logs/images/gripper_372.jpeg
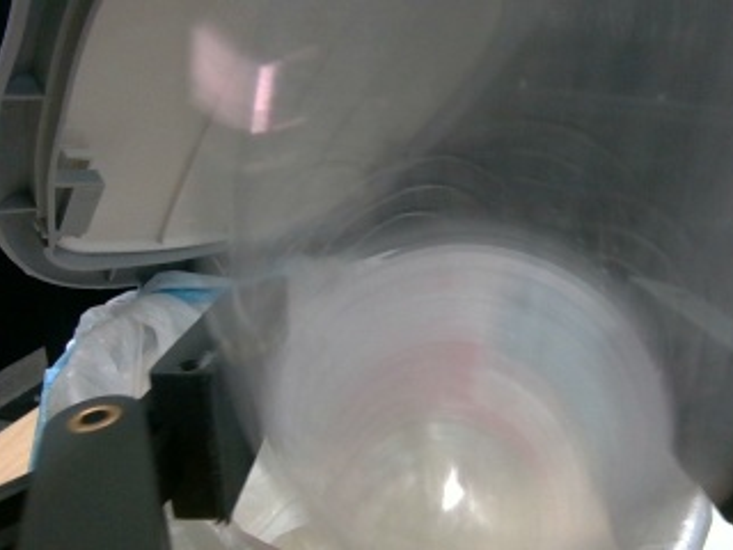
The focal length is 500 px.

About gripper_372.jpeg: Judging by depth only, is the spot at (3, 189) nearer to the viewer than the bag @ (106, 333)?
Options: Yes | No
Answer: Yes
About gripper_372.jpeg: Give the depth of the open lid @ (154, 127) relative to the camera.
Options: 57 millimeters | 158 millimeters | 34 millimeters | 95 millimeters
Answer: 158 millimeters
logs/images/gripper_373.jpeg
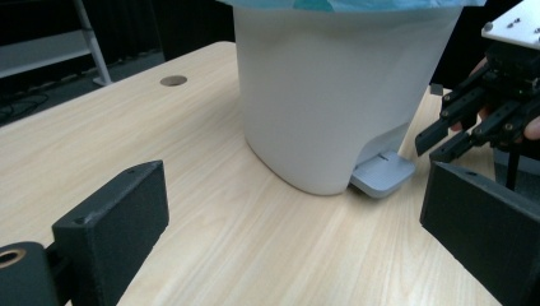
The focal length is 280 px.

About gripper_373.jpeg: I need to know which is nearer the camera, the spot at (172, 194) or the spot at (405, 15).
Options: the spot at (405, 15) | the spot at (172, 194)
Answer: the spot at (405, 15)
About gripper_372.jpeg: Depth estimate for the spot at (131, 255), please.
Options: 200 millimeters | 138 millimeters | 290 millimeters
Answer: 200 millimeters
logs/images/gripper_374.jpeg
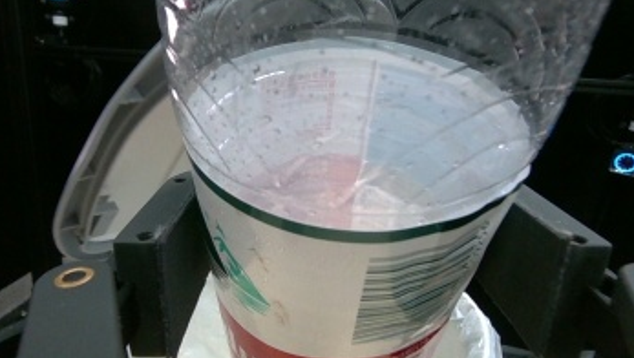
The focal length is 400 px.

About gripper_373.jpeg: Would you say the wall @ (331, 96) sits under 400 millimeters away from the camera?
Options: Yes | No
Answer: Yes
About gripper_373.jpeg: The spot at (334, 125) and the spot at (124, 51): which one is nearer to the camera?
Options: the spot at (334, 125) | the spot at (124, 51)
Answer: the spot at (334, 125)
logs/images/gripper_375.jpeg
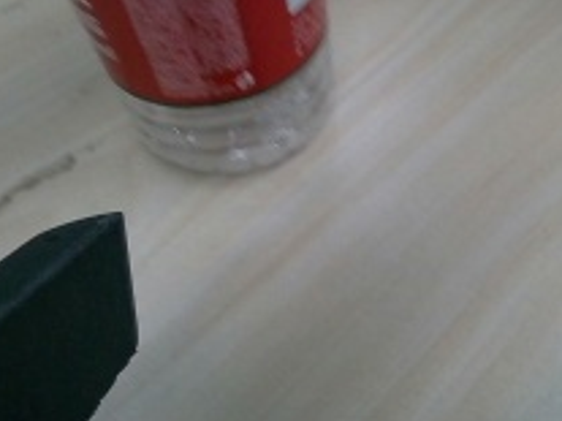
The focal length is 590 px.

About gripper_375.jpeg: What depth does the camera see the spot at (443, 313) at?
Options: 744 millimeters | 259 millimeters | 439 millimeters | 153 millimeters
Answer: 153 millimeters
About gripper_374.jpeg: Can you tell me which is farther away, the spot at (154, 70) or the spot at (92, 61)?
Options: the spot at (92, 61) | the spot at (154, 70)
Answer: the spot at (92, 61)
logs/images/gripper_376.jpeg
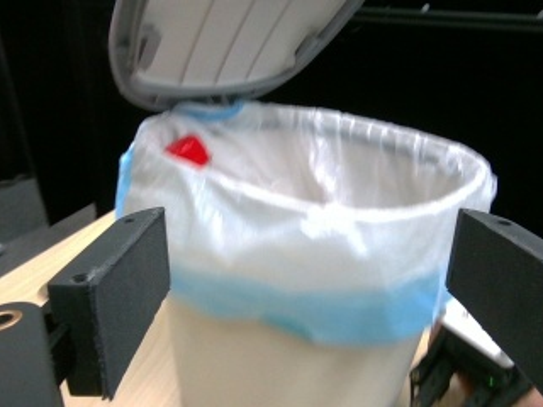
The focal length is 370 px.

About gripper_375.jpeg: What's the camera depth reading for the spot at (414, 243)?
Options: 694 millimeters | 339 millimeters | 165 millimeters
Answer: 165 millimeters
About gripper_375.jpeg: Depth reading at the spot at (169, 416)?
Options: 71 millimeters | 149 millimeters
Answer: 149 millimeters
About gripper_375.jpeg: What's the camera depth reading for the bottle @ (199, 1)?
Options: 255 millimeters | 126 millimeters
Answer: 126 millimeters
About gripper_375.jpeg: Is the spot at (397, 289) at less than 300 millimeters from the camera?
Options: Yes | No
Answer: Yes
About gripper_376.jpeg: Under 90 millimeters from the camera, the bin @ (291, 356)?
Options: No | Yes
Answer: No
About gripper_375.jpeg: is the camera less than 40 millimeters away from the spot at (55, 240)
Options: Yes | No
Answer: No
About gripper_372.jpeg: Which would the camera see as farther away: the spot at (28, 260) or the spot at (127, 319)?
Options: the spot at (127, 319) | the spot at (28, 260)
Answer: the spot at (127, 319)
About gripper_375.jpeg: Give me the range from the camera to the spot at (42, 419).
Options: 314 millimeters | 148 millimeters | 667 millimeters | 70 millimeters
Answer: 70 millimeters
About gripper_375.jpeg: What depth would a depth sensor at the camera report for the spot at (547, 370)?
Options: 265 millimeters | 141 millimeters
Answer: 141 millimeters
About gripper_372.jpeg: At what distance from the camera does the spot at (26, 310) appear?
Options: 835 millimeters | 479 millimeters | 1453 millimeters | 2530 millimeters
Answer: 1453 millimeters
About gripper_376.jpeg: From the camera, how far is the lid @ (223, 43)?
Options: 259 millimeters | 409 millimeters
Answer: 259 millimeters
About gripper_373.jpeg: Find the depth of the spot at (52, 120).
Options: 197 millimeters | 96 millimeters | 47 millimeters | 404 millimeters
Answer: 404 millimeters
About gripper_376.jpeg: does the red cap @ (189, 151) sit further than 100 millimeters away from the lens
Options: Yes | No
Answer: Yes
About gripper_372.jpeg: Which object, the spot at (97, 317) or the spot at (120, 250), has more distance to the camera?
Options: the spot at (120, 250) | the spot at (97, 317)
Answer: the spot at (97, 317)
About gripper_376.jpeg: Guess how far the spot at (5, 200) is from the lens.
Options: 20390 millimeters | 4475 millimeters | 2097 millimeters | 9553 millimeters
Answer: 2097 millimeters
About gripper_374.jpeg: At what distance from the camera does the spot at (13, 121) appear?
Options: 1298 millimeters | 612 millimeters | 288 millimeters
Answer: 1298 millimeters
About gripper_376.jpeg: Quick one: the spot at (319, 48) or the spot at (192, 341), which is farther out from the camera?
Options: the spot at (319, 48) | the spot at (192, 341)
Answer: the spot at (319, 48)
